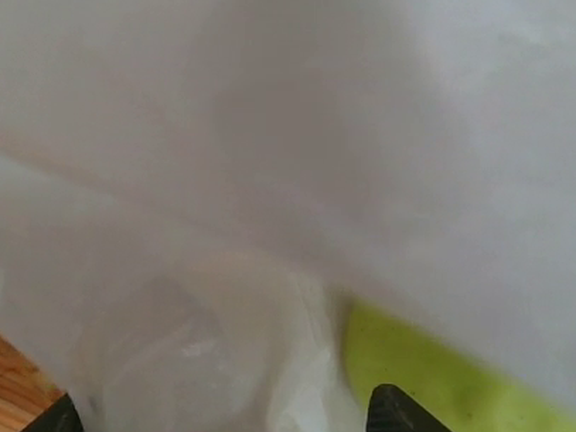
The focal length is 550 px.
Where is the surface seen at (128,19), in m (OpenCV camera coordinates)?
(-0.041, -0.050, 0.138)

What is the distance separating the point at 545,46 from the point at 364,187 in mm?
80

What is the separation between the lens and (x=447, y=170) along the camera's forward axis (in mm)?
167

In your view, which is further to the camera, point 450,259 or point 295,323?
point 450,259

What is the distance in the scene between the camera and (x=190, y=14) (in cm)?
14.3

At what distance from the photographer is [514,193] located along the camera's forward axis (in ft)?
0.588

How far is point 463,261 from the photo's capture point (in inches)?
6.70

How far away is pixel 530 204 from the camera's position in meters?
0.182

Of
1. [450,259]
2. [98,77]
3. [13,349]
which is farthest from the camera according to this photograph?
[450,259]

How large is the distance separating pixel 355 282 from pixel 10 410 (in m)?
0.091

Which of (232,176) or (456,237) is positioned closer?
(232,176)

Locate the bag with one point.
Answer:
(205, 383)

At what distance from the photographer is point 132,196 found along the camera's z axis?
0.434ft

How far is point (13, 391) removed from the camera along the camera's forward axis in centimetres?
11.6

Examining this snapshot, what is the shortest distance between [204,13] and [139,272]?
0.230 ft

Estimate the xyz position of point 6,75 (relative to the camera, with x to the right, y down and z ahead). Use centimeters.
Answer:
(-6.8, -3.4, 12.6)

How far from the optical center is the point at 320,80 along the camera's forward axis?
152 millimetres

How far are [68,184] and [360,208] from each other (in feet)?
0.251

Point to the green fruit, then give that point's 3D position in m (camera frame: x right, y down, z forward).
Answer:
(459, 404), at (0.036, 0.040, 0.120)
